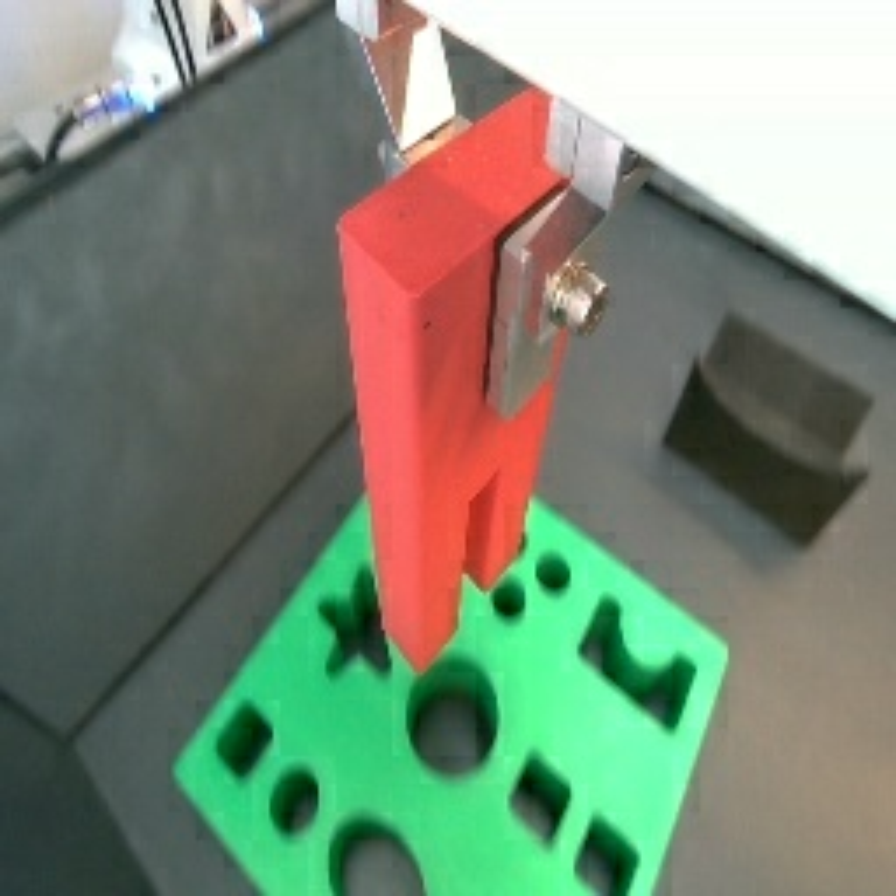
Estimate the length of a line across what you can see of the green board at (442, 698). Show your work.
Physical span ≈ 28.4 cm
Edges: (222, 698), (715, 698)
Apparent span = 715 - 222 = 493 px
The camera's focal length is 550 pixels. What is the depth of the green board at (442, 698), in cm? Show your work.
Distance from the camera = focal length · physical span / apparent span = 550 · 28.4 / 493 = 31.7 cm
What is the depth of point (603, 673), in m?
0.364
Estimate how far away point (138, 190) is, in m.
0.367
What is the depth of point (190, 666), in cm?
37.5
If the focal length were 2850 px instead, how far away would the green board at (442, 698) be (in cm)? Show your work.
Distance from the camera = focal length · physical span / apparent span = 2850 · 28.4 / 493 = 164.2 cm
